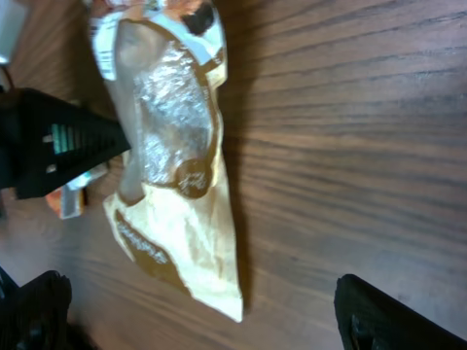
hand lateral shift for the tan packet ... 26 millimeters left
up/down move to align with the tan packet (tool frame) ... 67 millimeters up
